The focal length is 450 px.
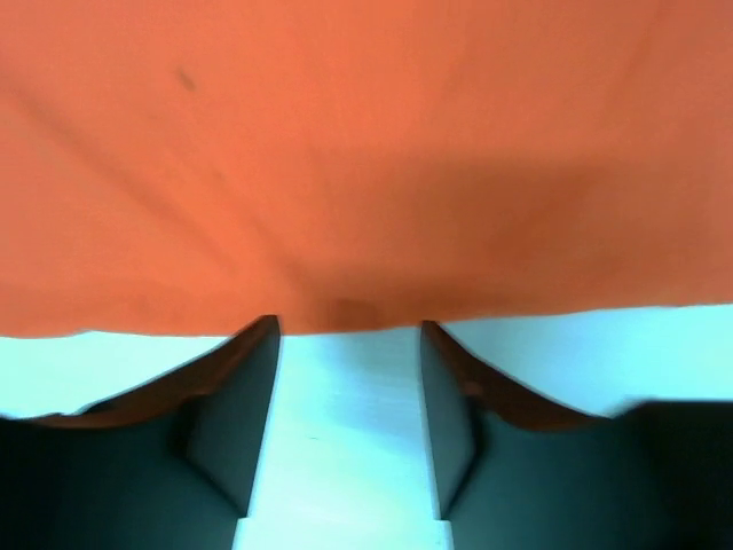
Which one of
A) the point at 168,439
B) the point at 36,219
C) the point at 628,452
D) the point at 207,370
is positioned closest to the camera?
the point at 628,452

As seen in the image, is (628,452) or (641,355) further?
(641,355)

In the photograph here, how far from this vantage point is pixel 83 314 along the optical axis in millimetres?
219

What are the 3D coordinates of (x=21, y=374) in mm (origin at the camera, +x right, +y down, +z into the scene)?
(-191, 51, 245)

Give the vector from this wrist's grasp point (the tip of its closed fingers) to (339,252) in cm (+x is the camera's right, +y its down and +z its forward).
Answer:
(-0.5, -2.8, 3.0)

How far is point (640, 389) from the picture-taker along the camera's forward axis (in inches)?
6.95

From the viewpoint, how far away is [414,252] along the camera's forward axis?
17.3 centimetres

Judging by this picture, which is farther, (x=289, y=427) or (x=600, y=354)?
(x=289, y=427)

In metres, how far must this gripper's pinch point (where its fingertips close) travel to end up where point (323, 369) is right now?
0.060

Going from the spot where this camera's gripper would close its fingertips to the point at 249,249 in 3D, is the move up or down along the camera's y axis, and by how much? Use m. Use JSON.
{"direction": "up", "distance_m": 0.030}

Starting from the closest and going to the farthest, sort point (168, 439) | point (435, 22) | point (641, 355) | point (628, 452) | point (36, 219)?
point (628, 452), point (168, 439), point (435, 22), point (641, 355), point (36, 219)

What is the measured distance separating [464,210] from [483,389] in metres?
0.088

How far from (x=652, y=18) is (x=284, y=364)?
7.27 inches

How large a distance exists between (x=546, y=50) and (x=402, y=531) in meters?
0.227

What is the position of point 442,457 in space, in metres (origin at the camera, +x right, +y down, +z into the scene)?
(0.019, 0.044, 0.113)

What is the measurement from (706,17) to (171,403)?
17.2 centimetres

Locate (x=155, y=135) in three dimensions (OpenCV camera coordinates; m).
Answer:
(-0.084, -0.058, 0.176)

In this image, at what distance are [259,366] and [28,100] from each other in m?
0.155

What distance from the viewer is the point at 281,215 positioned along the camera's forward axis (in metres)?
0.178

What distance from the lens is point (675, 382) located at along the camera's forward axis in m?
0.172

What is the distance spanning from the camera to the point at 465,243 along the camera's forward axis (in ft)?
0.551

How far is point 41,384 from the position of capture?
0.802 feet

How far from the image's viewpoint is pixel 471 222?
16.5cm

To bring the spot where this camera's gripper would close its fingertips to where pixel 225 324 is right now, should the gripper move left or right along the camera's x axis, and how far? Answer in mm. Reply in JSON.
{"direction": "left", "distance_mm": 58}

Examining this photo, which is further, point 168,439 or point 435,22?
point 435,22

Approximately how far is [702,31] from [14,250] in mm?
286

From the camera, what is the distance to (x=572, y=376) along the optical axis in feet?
0.592
